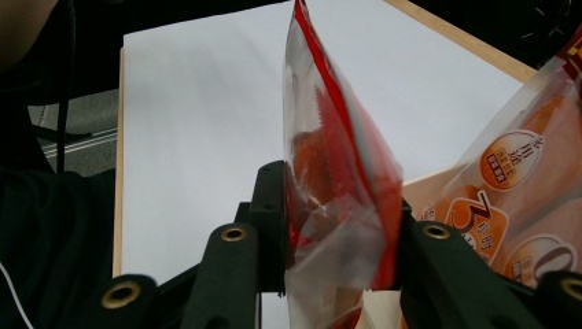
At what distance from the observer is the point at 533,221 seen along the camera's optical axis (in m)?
0.13

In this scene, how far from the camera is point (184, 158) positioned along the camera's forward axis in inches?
13.32

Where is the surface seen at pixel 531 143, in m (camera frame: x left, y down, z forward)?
(-0.124, -0.011, 0.152)

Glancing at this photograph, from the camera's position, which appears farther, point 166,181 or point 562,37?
point 562,37

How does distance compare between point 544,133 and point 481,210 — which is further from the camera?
point 481,210

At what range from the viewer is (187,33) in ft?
1.81

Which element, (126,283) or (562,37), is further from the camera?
(562,37)

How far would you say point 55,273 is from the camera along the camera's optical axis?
0.922 ft

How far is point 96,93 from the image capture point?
1639 millimetres

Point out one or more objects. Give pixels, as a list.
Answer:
- red-and-clear packet [339, 185]

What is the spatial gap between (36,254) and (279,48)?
41.4cm

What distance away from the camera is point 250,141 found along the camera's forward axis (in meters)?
0.35

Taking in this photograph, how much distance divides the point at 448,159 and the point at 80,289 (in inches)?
15.37

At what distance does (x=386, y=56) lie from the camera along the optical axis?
456 millimetres

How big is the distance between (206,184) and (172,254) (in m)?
0.08

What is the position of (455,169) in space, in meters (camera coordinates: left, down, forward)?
(-0.130, 0.004, 0.235)

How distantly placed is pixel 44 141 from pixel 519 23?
7.408 ft

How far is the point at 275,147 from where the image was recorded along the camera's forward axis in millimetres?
340
